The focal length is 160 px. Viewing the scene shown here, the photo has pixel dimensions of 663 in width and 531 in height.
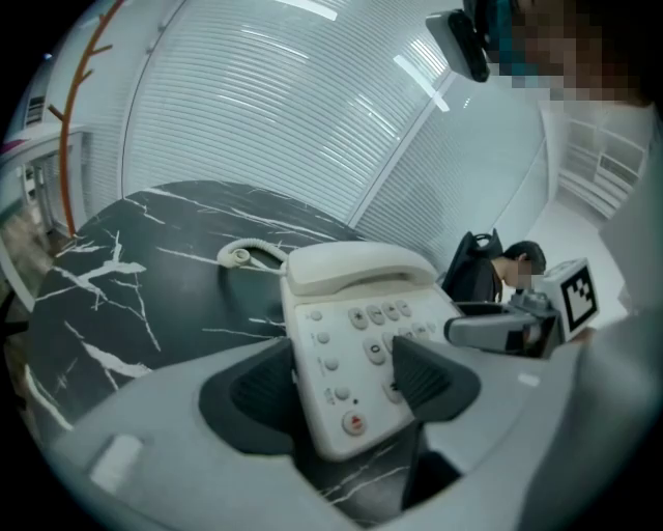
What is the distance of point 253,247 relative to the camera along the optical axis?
25.2cm

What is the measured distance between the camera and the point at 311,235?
418mm

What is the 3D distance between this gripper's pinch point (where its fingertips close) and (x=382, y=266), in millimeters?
61

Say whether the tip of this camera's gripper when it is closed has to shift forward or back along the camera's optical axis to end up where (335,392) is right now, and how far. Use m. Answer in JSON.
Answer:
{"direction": "back", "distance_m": 0.034}

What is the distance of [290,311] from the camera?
0.102 m

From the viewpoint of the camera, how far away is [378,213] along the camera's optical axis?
28.24 inches

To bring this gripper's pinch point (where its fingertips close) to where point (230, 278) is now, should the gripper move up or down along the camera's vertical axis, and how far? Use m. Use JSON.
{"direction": "up", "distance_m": 0.036}

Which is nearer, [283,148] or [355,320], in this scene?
[355,320]

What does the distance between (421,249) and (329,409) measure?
3.518 feet

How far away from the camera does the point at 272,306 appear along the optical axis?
193 mm

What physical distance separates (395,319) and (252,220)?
341 mm

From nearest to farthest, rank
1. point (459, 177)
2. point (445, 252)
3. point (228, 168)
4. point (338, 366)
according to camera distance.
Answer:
point (338, 366) → point (228, 168) → point (459, 177) → point (445, 252)

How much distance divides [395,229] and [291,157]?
611 mm

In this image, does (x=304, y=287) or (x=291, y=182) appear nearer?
(x=304, y=287)

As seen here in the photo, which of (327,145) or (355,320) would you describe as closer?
(355,320)

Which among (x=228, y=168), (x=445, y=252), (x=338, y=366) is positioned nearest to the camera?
(x=338, y=366)

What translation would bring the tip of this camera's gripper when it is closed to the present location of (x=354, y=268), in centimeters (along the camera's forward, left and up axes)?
(0.4, -0.8, 5.1)

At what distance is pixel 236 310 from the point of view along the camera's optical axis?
0.524ft

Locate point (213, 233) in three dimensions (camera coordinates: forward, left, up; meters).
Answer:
(0.227, 0.203, 0.053)

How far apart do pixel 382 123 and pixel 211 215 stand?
0.680 m

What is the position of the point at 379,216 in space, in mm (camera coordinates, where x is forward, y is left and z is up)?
(730, -227, 239)

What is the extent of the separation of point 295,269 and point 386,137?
71.5 centimetres

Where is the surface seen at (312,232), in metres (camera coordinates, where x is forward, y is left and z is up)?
(0.437, 0.060, 0.092)

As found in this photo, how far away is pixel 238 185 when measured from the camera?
425 mm

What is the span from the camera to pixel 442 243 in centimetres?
96.8

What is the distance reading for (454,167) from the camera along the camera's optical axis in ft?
2.084

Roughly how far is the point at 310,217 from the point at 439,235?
88.3cm
